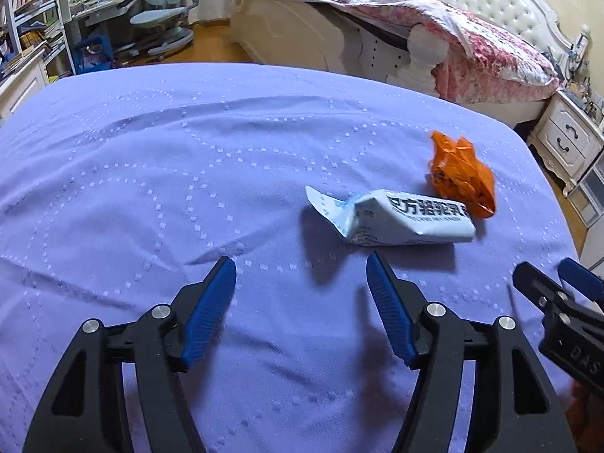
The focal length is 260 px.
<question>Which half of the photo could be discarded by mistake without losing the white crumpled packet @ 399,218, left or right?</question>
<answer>left</answer>
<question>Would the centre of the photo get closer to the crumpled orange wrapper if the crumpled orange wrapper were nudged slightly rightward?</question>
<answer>no</answer>
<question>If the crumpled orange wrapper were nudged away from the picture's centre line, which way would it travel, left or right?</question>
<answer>right</answer>
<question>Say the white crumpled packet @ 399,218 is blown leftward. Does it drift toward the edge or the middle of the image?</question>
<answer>the middle</answer>
